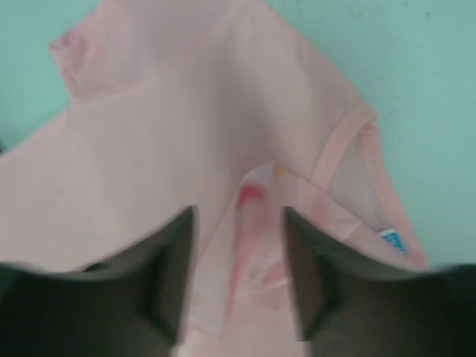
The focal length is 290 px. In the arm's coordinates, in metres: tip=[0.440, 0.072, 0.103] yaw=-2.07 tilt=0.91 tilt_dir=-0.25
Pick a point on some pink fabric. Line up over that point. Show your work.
Pink fabric: at (205, 105)
Where the gripper would land: (272, 200)
Offset right in the picture ≈ -0.053 m
Offset up in the picture ≈ 0.077 m
Picture right, in the arm's axes = (cos(yaw), sin(yaw)) = (cos(-2.07), sin(-2.07)) = (-0.479, -0.878)
Picture up, in the arm's axes = (-sin(yaw), cos(yaw)) = (0.878, -0.479)
Move = offset right * picture right + offset up * picture up = -0.053 * (-0.479, -0.878) + 0.077 * (0.878, -0.479) = (0.093, 0.010) m
New position = tip + move = (0.440, 0.072) + (0.093, 0.010) = (0.533, 0.082) m
Distance to move = sqrt(0.093^2 + 0.010^2) = 0.094 m
Lined up before moving (within 0.02 m)? 0.094 >= 0.02, so no
